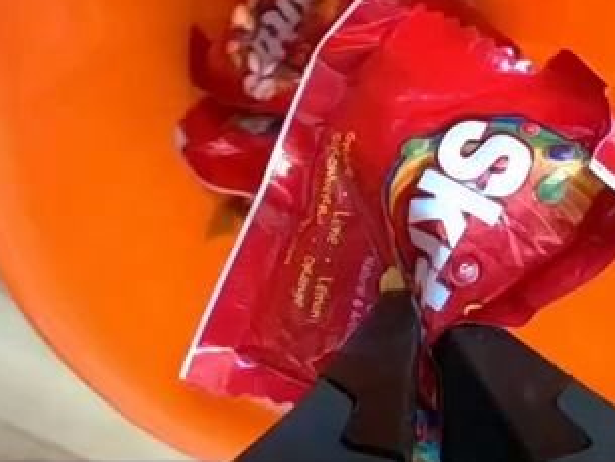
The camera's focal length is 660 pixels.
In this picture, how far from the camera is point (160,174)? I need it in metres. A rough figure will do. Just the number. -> 0.16
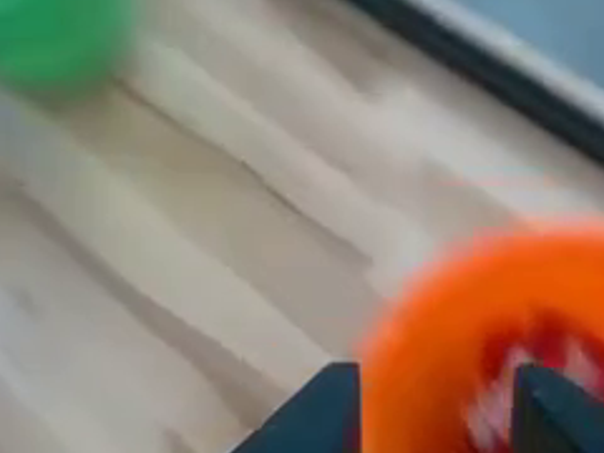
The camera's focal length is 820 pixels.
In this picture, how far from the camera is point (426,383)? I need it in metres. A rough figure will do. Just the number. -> 0.35
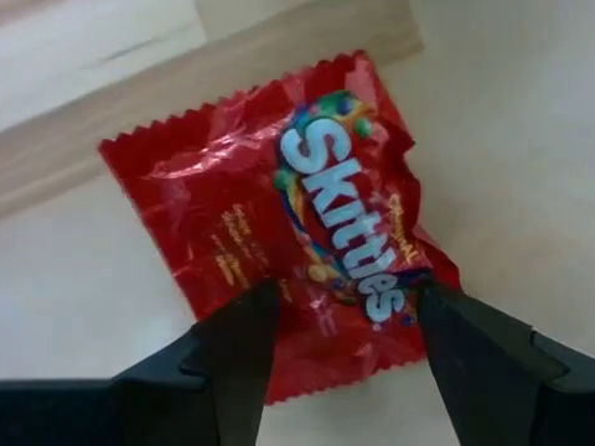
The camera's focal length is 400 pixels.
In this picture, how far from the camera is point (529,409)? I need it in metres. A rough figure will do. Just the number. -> 0.06
